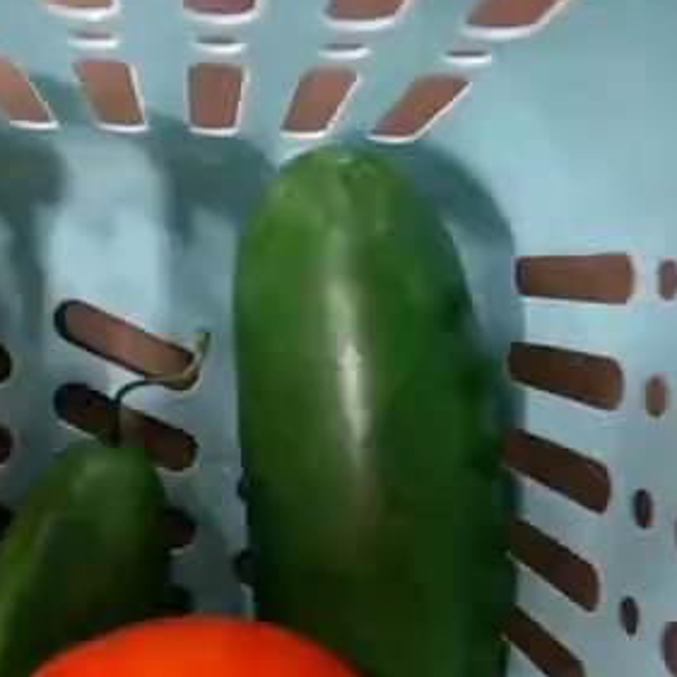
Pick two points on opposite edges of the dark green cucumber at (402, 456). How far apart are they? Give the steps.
True span ≈ 4.9 cm
Edges: (244, 466), (499, 451)
Span in pixels = sqrt((499 - 244)^2 + (466 - 451)^2) = 255 px
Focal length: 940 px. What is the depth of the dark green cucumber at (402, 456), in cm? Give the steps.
Distance from the camera = focal length * true span / span in pixels = 940 * 4.9 / 255 = 18.1 cm
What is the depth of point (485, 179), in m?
0.176
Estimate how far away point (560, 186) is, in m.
0.154
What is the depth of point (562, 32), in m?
0.113
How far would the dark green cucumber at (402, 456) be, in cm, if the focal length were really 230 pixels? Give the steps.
Distance from the camera = focal length * true span / span in pixels = 230 * 4.9 / 255 = 4.4 cm
